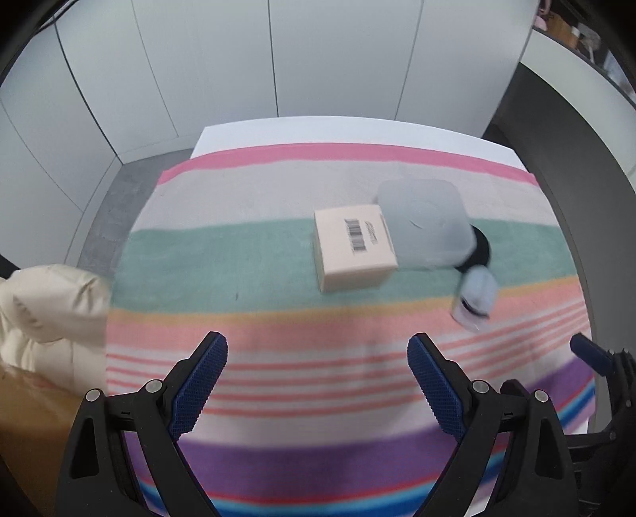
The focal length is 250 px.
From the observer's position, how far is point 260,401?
16.0 centimetres

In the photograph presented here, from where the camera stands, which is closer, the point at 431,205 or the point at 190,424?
the point at 190,424

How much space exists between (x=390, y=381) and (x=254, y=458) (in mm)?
121

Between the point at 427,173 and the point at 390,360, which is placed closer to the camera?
the point at 390,360

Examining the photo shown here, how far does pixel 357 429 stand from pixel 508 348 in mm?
162

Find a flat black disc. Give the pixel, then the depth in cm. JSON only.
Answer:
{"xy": [479, 249], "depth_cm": 20.1}

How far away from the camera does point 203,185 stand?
24.3cm

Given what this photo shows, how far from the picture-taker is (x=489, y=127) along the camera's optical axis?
3.964 ft

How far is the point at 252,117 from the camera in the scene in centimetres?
89.2

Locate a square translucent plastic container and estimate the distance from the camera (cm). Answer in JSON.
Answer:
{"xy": [427, 223], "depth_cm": 19.0}

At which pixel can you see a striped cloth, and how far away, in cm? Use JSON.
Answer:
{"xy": [278, 330], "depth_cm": 18.3}

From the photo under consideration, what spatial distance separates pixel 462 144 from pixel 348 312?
320 mm

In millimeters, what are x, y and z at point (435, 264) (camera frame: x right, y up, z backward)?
(107, 3, -200)

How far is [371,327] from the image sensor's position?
18.4 centimetres

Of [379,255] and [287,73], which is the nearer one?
[379,255]

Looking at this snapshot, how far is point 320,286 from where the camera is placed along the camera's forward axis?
18.9cm

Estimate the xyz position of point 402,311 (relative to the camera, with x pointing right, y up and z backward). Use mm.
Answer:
(70, -36, -189)

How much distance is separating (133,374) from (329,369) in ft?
0.56

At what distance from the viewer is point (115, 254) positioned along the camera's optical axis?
0.75 m

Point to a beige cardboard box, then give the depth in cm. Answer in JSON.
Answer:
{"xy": [355, 247], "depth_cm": 16.5}

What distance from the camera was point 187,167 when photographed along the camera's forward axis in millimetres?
257

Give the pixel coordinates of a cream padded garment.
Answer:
(48, 310)
